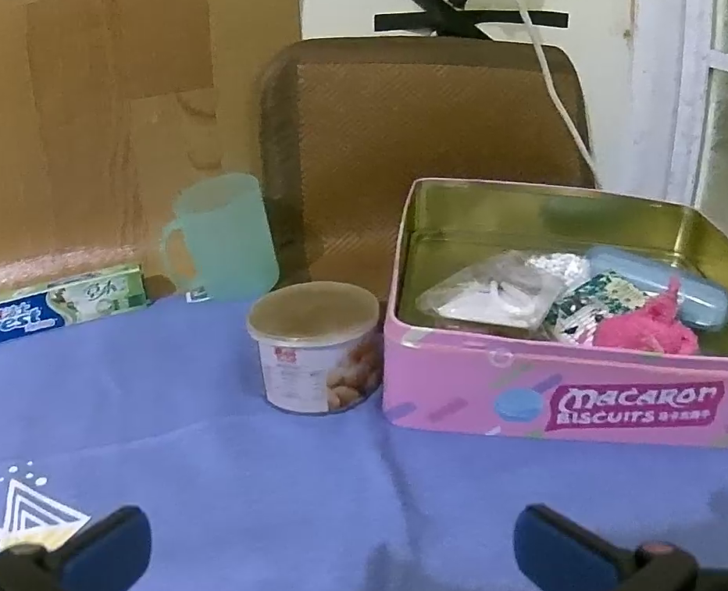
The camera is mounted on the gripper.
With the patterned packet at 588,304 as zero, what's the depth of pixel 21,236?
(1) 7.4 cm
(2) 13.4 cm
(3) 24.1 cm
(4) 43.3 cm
2
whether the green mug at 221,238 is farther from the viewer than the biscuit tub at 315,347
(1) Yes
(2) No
1
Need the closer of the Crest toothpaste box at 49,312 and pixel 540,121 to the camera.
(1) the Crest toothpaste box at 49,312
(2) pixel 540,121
1
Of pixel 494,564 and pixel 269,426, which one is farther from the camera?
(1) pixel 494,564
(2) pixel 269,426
2
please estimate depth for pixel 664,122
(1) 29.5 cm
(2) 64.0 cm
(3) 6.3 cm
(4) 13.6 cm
2
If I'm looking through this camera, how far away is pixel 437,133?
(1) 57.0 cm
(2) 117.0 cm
1
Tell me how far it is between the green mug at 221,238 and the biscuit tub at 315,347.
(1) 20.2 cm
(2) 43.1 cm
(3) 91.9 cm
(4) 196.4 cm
1
